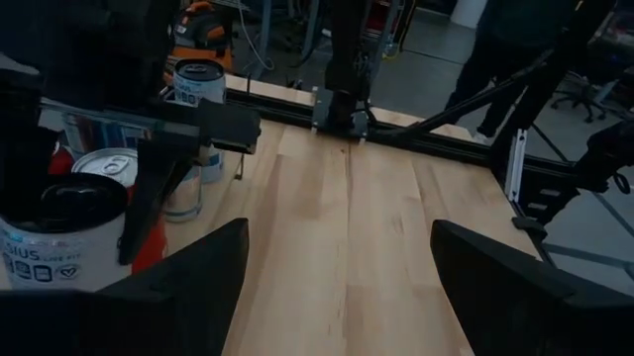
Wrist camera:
Estimate depth: the surface at 423,61.

Around 162 in.

i need the depth for the surface at 165,56

Around 7 in.

quick q: the surface at 481,177 under 40 in from the cam? Return a boolean.

True

How far back from the lens is the surface at 163,303?

Around 2 in.

Check the photo: how much farther is the surface at 617,267 than the surface at 540,178?

Around 46 in.

What is the distance between the camera and the surface at 218,91?

Around 14 in.

